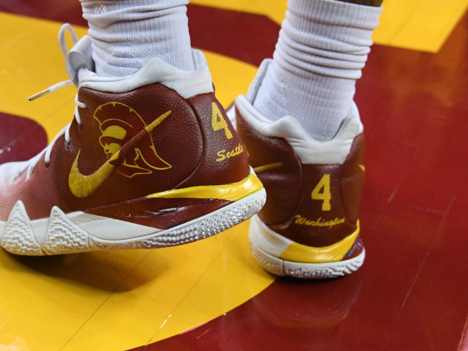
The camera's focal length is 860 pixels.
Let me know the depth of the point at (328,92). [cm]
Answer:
89.5
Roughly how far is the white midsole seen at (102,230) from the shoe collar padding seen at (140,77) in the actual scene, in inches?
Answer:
6.2
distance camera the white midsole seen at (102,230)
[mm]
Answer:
849
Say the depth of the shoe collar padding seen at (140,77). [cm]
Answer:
80.6
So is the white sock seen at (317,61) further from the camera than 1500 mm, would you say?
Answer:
No
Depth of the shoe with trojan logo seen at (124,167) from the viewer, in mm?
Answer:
828
